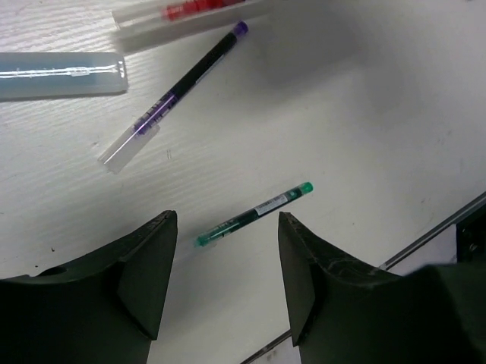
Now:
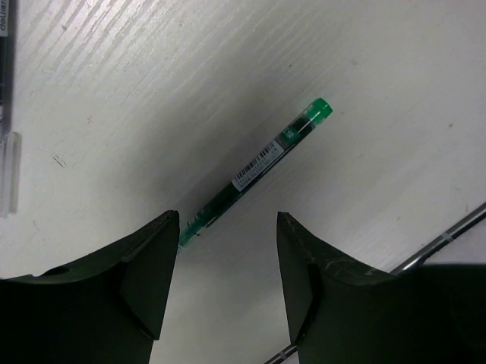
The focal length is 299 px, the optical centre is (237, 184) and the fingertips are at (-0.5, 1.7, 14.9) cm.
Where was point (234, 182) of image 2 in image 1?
[256, 209]
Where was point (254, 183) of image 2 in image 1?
[268, 213]
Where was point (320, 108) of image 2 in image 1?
[308, 186]
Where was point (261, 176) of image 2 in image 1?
[273, 210]
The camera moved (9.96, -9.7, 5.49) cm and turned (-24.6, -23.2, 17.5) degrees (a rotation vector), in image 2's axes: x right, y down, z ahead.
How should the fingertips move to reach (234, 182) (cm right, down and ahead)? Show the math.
In image 1: (256, 209)
Lens distortion: small
Without the rotation = (256, 209) rotated by (24.6, 23.2, -17.5) degrees = (380, 41)
Parallax in x = 380 − 234 = 146 px
Pixels from centre = 380 − 237 = 143 px
Depth = (focal length × move right − pixels from centre × move ahead) ÷ parallax = (299 × 9.96 − 143 × 5.49) ÷ 146 = (2978.04 − 785.07) ÷ 146 = 2192.97 ÷ 146 = 15.0 cm
Right of the camera = (x − centre x) × depth ÷ focal length = (234 − 237) × 15.0 ÷ 299 = -0.2 cm
Down from the camera = (y − centre y) × depth ÷ focal length = (182 − 184) × 15.0 ÷ 299 = -0.1 cm
From the fingertips = (right, down, depth) − fingertips = (-0.2, -0.1, 15.0) − (-0.5, 1.7, 14.9) = (0.3, -1.8, 0.1) cm
Between the fingers? maybe
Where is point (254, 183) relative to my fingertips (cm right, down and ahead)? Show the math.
In image 1: (268, 213)
Lens distortion: small
Without the rotation = (268, 213) rotated by (24.6, 23.2, -17.5) degrees = (397, 40)
Parallax in x = 397 − 254 = 143 px
Pixels from centre = 397 − 237 = 160 px
Depth = (focal length × move right − pixels from centre × move ahead) ÷ parallax = (299 × 9.96 − 160 × 5.49) ÷ 143 = (2978.04 − 878.4) ÷ 143 = 2099.64 ÷ 143 = 14.7 cm
Right of the camera = (x − centre x) × depth ÷ focal length = (254 − 237) × 14.7 ÷ 299 = 0.8 cm
Down from the camera = (y − centre y) × depth ÷ focal length = (183 − 184) × 14.7 ÷ 299 = 0.0 cm
From the fingertips = (right, down, depth) − fingertips = (0.8, 0.0, 14.7) − (-0.5, 1.7, 14.9) = (1.3, -1.7, -0.2) cm
Between the fingers? maybe
